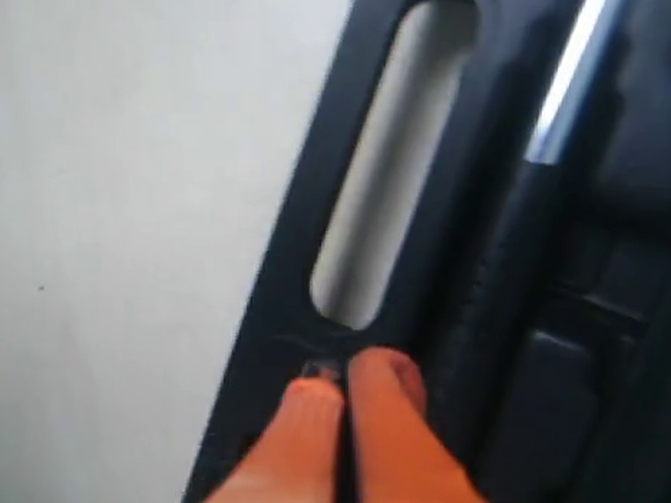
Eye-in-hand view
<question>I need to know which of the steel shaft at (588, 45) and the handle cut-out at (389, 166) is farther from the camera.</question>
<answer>The handle cut-out</answer>
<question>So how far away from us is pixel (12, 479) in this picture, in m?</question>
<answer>Roughly 0.269 meters</answer>
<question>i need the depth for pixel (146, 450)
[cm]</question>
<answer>Roughly 24.3 centimeters</answer>
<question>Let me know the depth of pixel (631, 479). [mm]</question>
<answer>Roughly 153 millimeters</answer>
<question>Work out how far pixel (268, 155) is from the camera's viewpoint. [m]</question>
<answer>Roughly 0.222 meters</answer>
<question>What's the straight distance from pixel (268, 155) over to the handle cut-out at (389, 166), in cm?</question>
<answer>Roughly 4.2 centimeters</answer>
